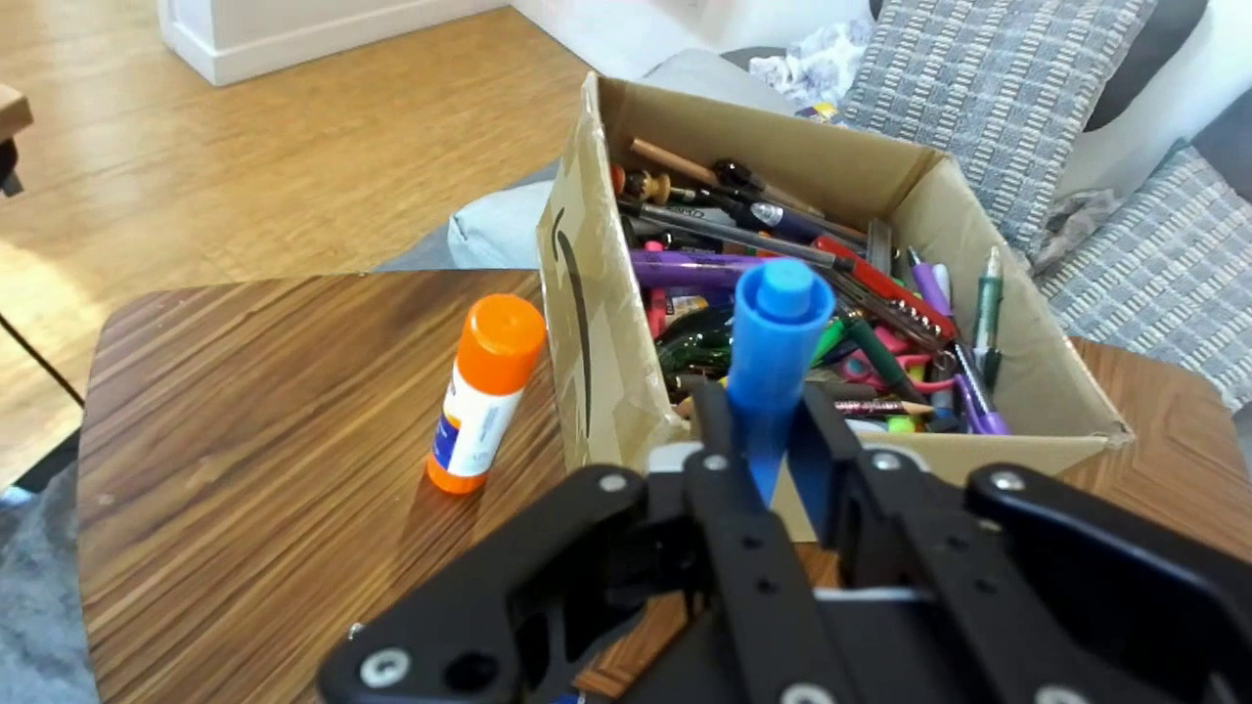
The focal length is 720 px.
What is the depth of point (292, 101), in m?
1.888
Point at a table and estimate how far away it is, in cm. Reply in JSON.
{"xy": [245, 440], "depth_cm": 29.2}
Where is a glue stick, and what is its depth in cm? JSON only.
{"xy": [480, 410], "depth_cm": 25.8}
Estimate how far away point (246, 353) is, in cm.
31.5
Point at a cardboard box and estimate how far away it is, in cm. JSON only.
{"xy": [611, 402], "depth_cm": 28.0}
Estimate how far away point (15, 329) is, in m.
1.267
